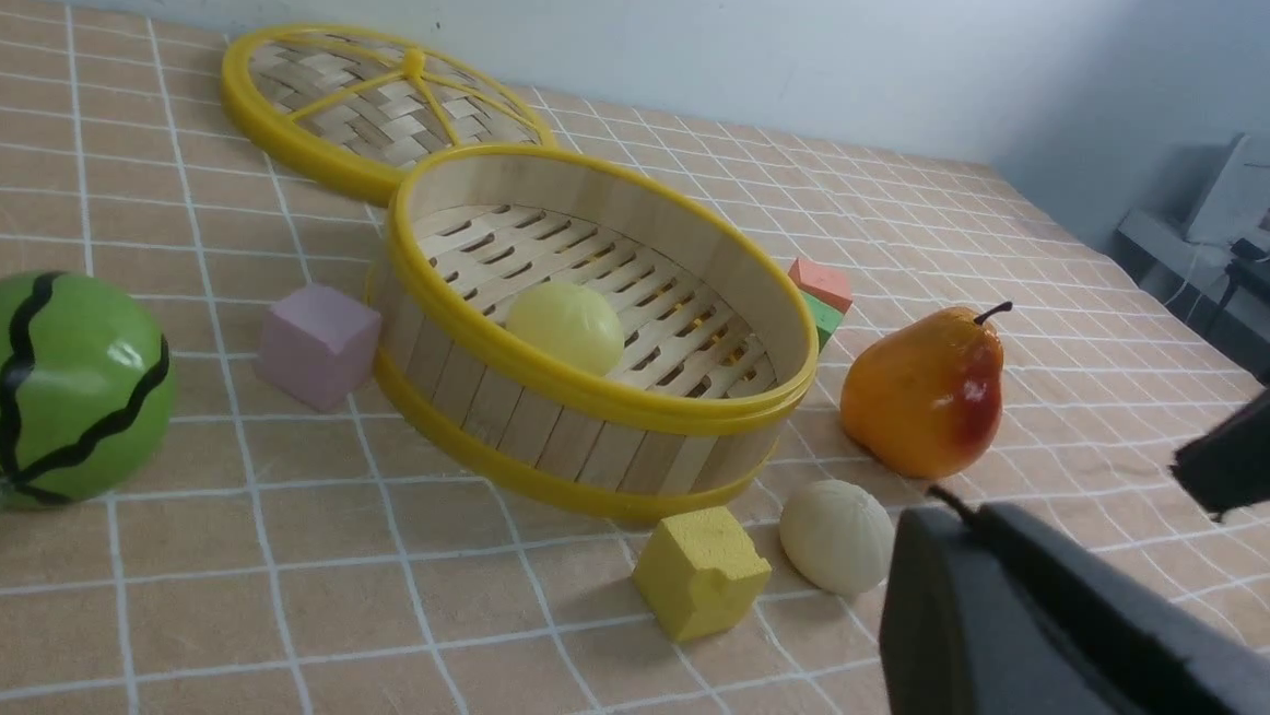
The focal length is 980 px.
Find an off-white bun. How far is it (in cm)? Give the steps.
Position in the image: (835, 522)
Endpoints: (801, 573), (875, 500)
Size in pixels = sqrt((875 - 801)**2 + (573 - 500)**2) = 104 px
Physical size ~ 4.5 cm
Depth = focal length * physical size / size in pixels = 980 * 4.5 / 104 = 42.4 cm
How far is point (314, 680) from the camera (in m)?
0.312
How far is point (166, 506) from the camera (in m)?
0.346
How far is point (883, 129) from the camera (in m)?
1.033
